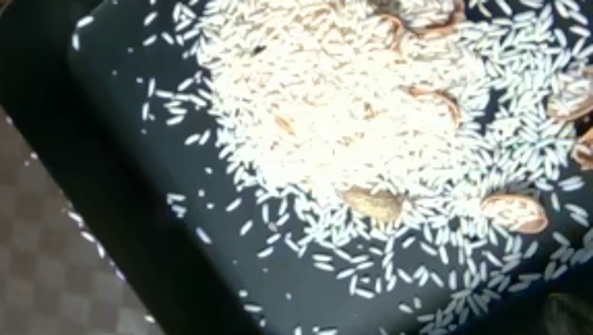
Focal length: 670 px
The surface at (534, 135) lies at roughly 0.224 meters from the camera.
The z-distance from the camera to the surface at (32, 251) is 0.260 meters.
In this image, the depth of the surface at (193, 245) is roughly 0.250 meters.
The surface at (509, 63) lies at a distance from the surface at (32, 251) of about 0.188 meters.
The surface at (393, 77) sits 0.225 meters from the camera.
The distance from the camera to the surface at (501, 294) is 0.239 meters.
The scene depth at the surface at (509, 63) is 0.220 meters.
The distance from the camera to the surface at (300, 116) is 0.233 meters.
